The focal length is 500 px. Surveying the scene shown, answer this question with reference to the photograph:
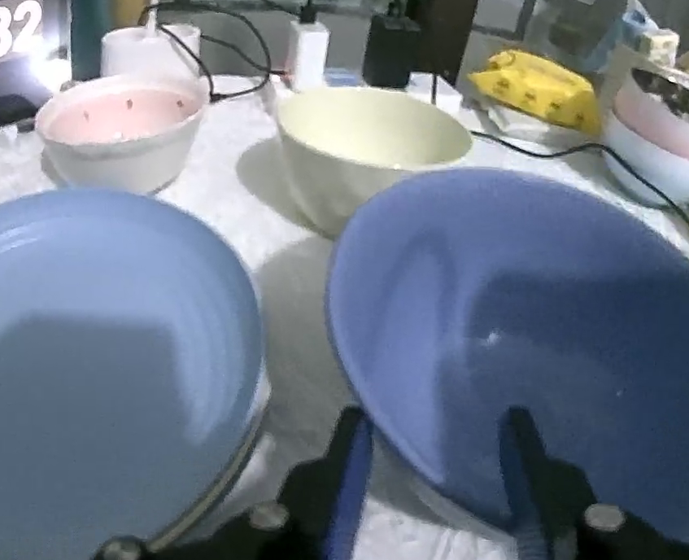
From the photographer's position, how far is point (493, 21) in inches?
24.31

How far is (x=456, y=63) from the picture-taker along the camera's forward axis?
603 mm

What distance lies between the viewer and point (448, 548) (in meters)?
0.168

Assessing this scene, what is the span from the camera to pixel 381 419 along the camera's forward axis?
0.119 m

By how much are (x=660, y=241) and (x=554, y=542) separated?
0.576 ft

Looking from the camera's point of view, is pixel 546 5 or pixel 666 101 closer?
pixel 666 101

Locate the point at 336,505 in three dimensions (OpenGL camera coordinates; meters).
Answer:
(-0.003, -0.041, -0.086)

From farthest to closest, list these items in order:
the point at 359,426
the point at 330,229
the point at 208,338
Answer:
the point at 330,229 > the point at 208,338 > the point at 359,426

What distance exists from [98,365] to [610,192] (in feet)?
1.408

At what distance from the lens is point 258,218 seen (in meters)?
0.313

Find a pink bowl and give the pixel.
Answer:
(121, 131)

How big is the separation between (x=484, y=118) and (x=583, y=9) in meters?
0.350

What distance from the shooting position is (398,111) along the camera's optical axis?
13.31 inches

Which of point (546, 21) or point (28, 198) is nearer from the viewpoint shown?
point (28, 198)

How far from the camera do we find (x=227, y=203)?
32.2 centimetres

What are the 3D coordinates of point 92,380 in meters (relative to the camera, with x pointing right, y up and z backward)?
(-0.110, -0.041, -0.193)

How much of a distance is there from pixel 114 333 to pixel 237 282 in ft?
0.213

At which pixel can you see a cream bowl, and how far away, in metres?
(373,147), 0.351 metres

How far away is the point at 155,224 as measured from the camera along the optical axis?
242 millimetres

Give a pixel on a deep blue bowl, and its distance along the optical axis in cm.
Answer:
[556, 343], 22.1 cm
